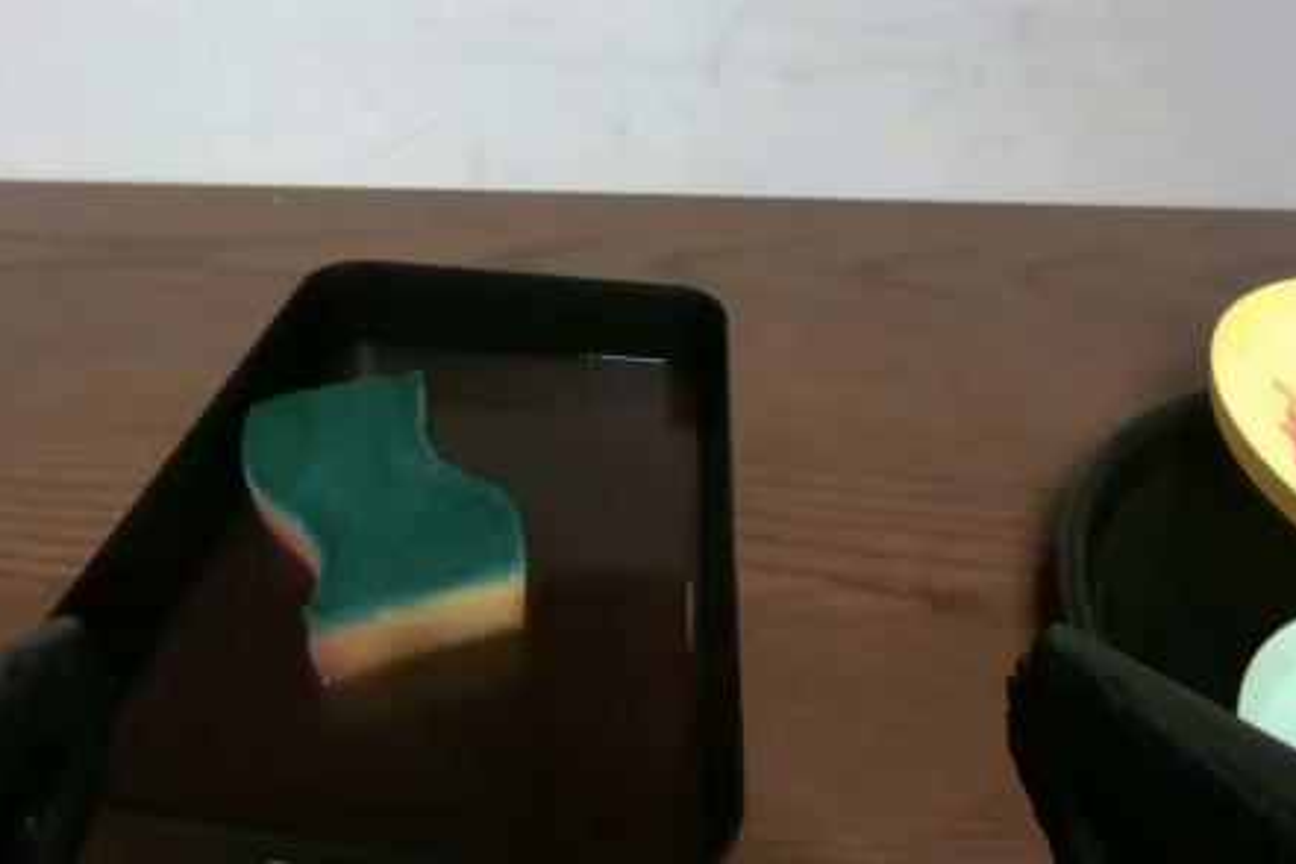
The distance from the camera to the wet-looking rectangular tray seen at [577, 765] is 26.8 centimetres.
Taking depth into account, the wet-looking rectangular tray seen at [577, 765] and the sponge seen at [401, 530] are 9.1 centimetres apart.
From the image, the width of the sponge is estimated at 6.9 centimetres.
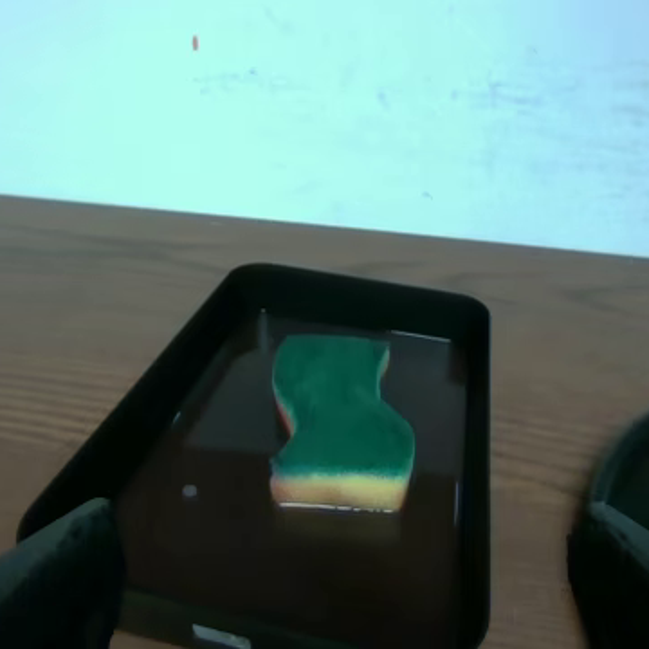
The distance from the camera to the sponge is 28.6 centimetres.
Taking depth into account, the wet-looking rectangular tray seen at [258, 574] and the sponge seen at [341, 466] are 6.2 centimetres apart.
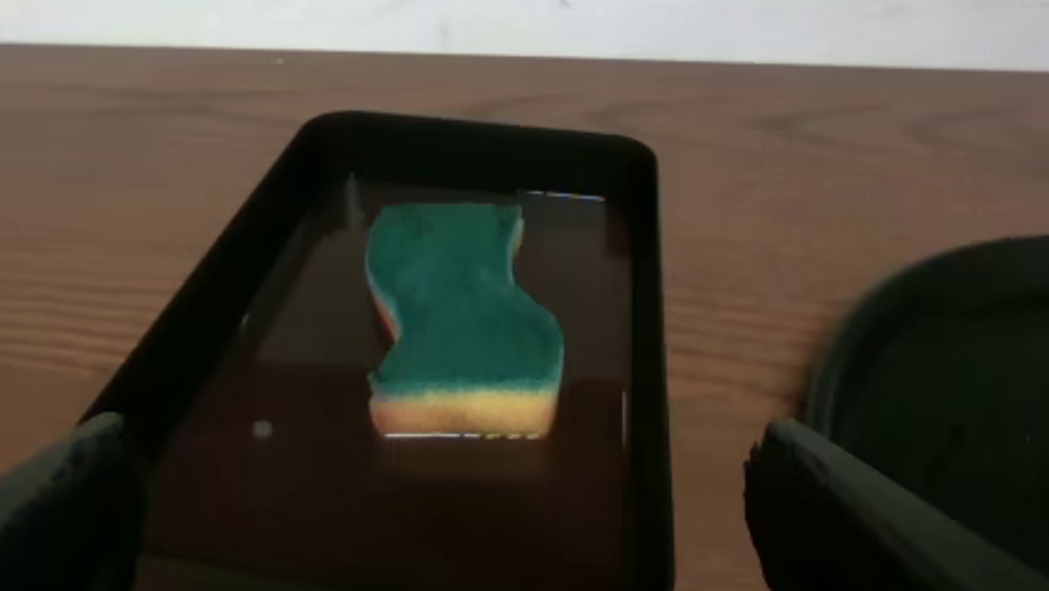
The distance from the camera to the wet-looking rectangular tray is 27.1 centimetres.
Taking depth into account, the wet-looking rectangular tray seen at [329, 518] and the sponge seen at [466, 381] are 6.6 centimetres apart.
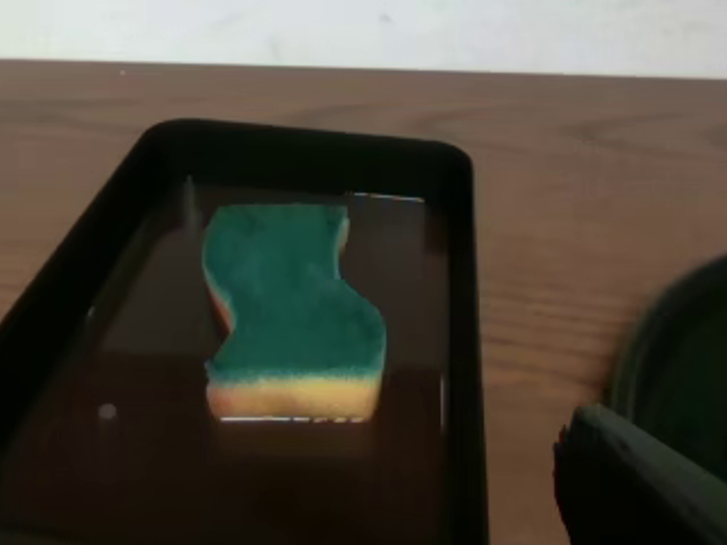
The distance from the camera to the wet-looking rectangular tray is 27.1 centimetres.
Taking depth into account, the sponge seen at [296, 369] and the wet-looking rectangular tray seen at [169, 496] are 6.6 centimetres apart.
